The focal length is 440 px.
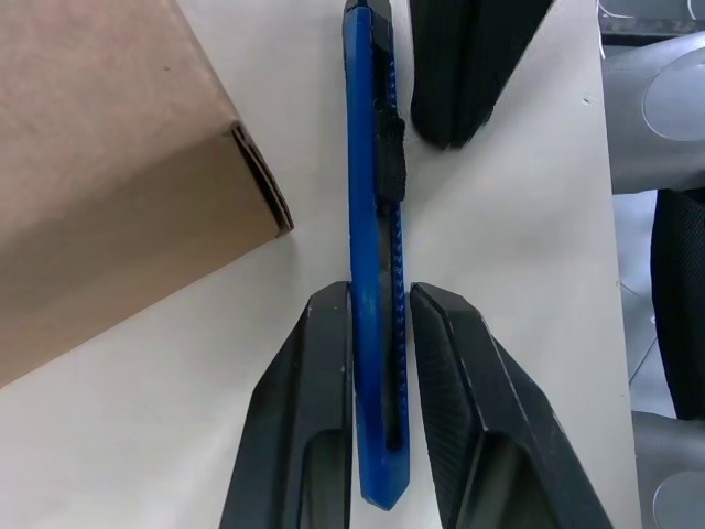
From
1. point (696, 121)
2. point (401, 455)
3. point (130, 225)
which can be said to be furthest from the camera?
point (696, 121)

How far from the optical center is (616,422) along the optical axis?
100 millimetres

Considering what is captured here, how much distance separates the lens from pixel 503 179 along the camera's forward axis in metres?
0.109

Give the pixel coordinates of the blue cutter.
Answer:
[371, 274]

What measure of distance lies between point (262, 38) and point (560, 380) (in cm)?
11.6

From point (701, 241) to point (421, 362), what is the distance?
0.322m

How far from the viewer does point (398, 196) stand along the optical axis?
0.101 meters

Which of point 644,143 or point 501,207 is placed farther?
point 644,143

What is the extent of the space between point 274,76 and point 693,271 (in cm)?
34.0

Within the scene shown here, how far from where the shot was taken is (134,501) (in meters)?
0.096

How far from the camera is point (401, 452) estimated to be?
9.1 cm

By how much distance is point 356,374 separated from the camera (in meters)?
0.090

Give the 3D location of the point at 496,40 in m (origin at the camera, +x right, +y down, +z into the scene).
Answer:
(0.028, -0.045, 0.085)

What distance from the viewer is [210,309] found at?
101mm

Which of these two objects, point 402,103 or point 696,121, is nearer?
point 402,103

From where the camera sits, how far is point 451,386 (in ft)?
0.220

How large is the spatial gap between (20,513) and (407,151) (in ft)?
0.402

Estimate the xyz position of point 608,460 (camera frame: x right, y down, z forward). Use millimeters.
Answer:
(58, 44, 98)
